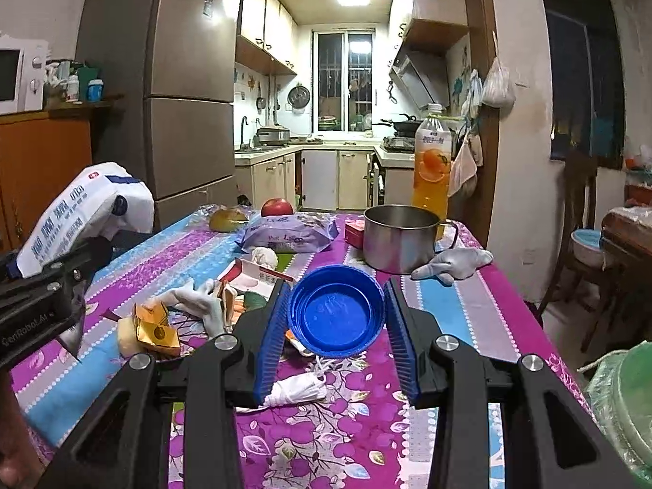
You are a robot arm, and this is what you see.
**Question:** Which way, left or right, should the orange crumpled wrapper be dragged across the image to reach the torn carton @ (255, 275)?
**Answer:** Right

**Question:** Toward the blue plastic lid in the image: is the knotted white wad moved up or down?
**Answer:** Up

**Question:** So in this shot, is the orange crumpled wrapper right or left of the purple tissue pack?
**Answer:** Left

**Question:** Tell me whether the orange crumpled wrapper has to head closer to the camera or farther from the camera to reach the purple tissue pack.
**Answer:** Farther

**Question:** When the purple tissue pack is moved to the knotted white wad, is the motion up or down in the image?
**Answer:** Down

